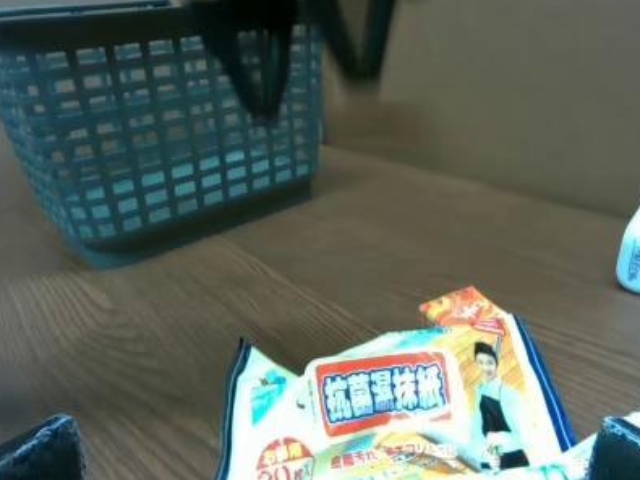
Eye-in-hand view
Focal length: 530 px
Query: Camera distance of the surface at (x=25, y=222) (cm)?
Result: 80.7 cm
Query: Can you tell how far the surface at (x=444, y=80) is from the camera (cm)?
Result: 81.2 cm
Query: Is the distance from the camera to the surface at (x=537, y=273) greater than the distance to the surface at (x=373, y=435)? True or false?
Result: true
Query: Depth to the surface at (x=208, y=401), please. Measure in cm.
Result: 39.1 cm
Query: Guess how far the surface at (x=188, y=10) is from the lens. Measure in cm.
Result: 29.0 cm
Query: Would you say the surface at (x=585, y=235) sits under 20 cm away from the camera? True or false?
Result: false
